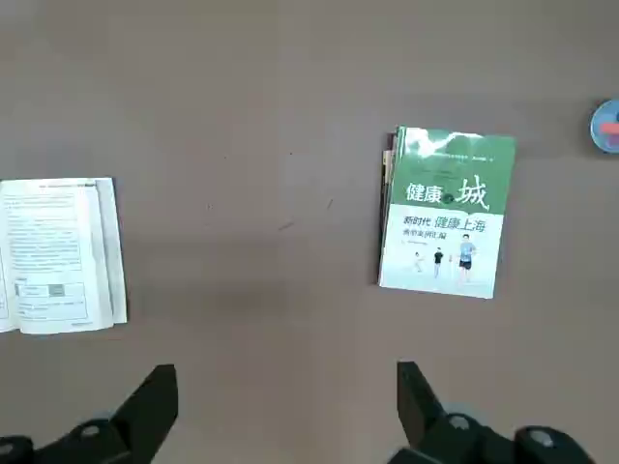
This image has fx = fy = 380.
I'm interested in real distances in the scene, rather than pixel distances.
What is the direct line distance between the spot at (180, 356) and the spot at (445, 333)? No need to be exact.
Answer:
Looks like 44 cm.
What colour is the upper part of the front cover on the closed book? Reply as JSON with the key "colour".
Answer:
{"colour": "green"}
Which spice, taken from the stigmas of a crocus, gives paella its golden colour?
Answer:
Saffron
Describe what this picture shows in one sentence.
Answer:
Two black gripper fingers are seen above a plain brownish-grey surface with an open book on the left, a closed green and white book on a stack to the right, and part of a round blue object at the right edge.
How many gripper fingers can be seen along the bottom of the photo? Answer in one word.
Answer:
Two
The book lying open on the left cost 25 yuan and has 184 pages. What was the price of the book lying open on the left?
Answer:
The book lying open on the left cost 25 yuan.
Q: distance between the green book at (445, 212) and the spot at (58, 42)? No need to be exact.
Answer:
About 64 cm, straight-line.
